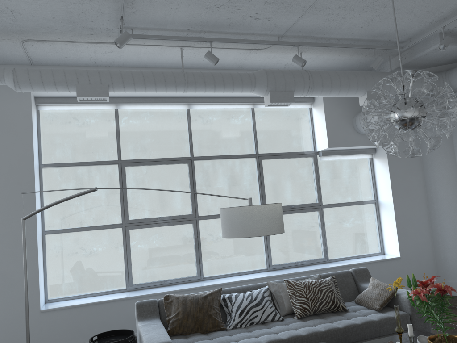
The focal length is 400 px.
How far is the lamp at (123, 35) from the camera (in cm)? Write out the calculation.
Opposite edges: (122, 17), (115, 44)
True size: about 24.6 cm
Apparent size = sqrt((122 - 115)^2 + (44 - 17)^2) = 28 px
Distance from the camera = focal length * true size / apparent size = 400 * 24.6 / 28 = 351.4 cm
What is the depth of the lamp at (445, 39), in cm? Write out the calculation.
Opposite edges: (443, 27), (442, 50)
True size: about 24.8 cm
Apparent size = sqrt((443 - 442)^2 + (50 - 27)^2) = 23 px
Distance from the camera = focal length * true size / apparent size = 400 * 24.8 / 23 = 431.3 cm
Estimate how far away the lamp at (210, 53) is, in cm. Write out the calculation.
Opposite edges: (210, 43), (218, 61)
True size: about 20.2 cm
Apparent size = sqrt((218 - 210)^2 + (61 - 43)^2) = 20 px
Distance from the camera = focal length * true size / apparent size = 400 * 20.2 / 20 = 404.0 cm
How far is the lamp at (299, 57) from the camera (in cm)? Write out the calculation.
Opposite edges: (297, 46), (302, 69)
True size: about 25.4 cm
Apparent size = sqrt((302 - 297)^2 + (69 - 46)^2) = 24 px
Distance from the camera = focal length * true size / apparent size = 400 * 25.4 / 24 = 423.3 cm
